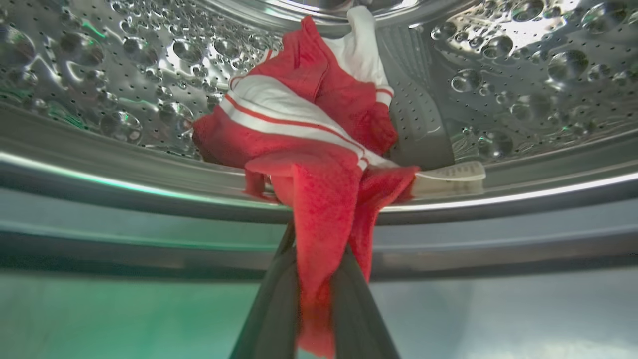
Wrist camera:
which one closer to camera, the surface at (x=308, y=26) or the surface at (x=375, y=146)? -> The surface at (x=375, y=146).
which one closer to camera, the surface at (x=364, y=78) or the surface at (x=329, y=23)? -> The surface at (x=364, y=78).
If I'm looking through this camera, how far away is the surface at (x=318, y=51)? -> 8.5 in.
